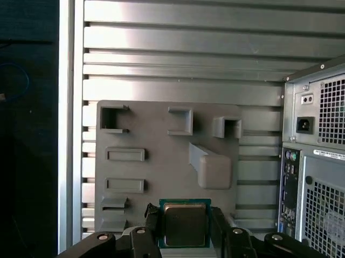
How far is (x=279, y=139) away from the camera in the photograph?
338 millimetres

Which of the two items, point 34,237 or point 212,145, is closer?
point 212,145

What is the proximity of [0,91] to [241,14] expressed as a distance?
1.304 metres

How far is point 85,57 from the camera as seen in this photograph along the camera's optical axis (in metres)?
0.321

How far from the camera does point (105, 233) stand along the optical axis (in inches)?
4.16

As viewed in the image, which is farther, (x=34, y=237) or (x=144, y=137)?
(x=34, y=237)

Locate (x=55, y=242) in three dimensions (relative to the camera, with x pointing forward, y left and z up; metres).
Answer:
(1.172, 0.651, -0.620)

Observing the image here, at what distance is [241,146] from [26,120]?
1.210 m

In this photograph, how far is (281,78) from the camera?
33.4 cm

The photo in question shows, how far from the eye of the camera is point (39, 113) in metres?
1.141

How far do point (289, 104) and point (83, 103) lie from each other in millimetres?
316

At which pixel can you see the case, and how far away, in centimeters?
(317, 178), 25.1 centimeters

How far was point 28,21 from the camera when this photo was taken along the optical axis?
1.123 meters

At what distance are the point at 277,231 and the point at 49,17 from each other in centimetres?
137.8

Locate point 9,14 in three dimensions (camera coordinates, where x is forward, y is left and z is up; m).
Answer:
(1.119, 0.864, 0.623)

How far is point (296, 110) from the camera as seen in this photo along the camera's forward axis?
12.48 inches

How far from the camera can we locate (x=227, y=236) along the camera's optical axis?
10.8 cm

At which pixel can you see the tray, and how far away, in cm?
(162, 155), 32.5 cm

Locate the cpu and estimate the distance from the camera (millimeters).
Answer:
[184, 219], 150 millimeters

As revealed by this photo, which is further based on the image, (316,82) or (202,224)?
(316,82)
